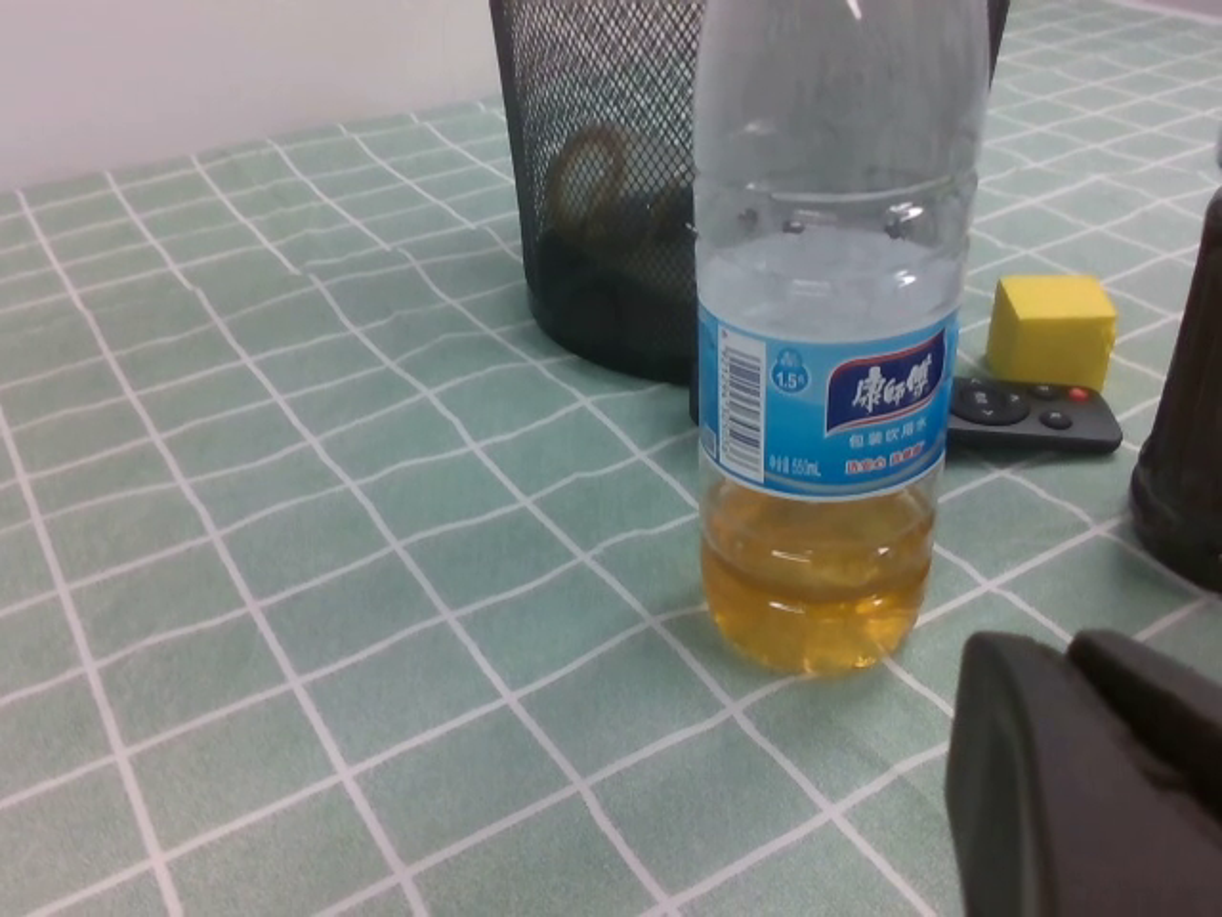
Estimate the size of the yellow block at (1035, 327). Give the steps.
True span ≈ 4.4 cm
Edge pixels: (992, 323), (1115, 335)
Span in the image = √((1115 − 992)² + (335 − 323)²) = 124 px
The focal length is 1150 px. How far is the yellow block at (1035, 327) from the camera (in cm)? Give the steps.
Depth = focal length × true span / span in the image = 1150 × 4.4 / 124 = 40.8 cm
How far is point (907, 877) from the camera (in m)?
0.26
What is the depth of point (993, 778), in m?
0.08
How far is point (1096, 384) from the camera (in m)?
0.42
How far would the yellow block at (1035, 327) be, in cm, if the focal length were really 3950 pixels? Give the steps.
Depth = focal length × true span / span in the image = 3950 × 4.4 / 124 = 140.2 cm
